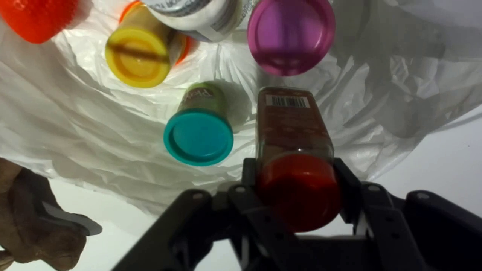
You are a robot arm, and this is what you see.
Q: I'm about to grab the teal-lidded cup @ 198,132. How wide is it? Measure in centimeters. Number only.
A: 4.6
